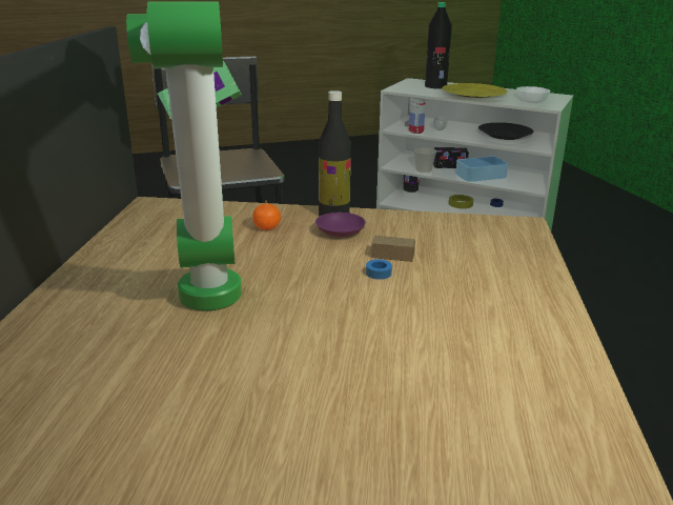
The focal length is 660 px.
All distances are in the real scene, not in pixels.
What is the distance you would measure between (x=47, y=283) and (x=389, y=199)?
167.2 cm

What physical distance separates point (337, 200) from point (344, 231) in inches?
5.07

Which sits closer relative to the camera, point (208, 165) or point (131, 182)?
point (208, 165)

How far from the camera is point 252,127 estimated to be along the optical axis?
2827 mm

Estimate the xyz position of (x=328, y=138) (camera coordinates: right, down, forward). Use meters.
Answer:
(-0.018, -0.262, 1.507)

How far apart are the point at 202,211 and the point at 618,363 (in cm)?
169.4

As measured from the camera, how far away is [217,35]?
0.906 meters

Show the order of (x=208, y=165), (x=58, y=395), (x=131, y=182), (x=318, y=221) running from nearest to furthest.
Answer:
(x=58, y=395) < (x=208, y=165) < (x=318, y=221) < (x=131, y=182)

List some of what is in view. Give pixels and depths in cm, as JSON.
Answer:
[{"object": "box", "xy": [392, 248], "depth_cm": 138.4}, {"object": "bowl", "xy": [340, 224], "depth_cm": 155.3}, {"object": "bottle", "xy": [334, 161], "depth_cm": 152.0}]

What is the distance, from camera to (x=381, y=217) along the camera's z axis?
1610 millimetres

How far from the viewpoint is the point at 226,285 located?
1.214m

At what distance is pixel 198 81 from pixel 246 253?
527 millimetres

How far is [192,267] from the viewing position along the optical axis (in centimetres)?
119.3

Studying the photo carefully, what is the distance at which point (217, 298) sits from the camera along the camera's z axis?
46.81 inches

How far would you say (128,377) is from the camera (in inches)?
40.10

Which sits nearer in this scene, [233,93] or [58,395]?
[58,395]

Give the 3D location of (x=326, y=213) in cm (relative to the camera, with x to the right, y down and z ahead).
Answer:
(-2.4, -9.5, 158.1)

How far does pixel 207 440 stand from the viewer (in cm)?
89.2
